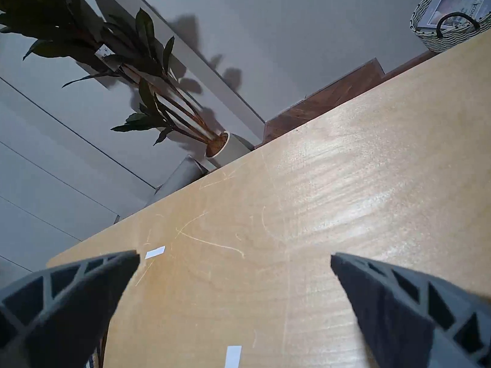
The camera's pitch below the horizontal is 33°.
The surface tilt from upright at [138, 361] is 90°.
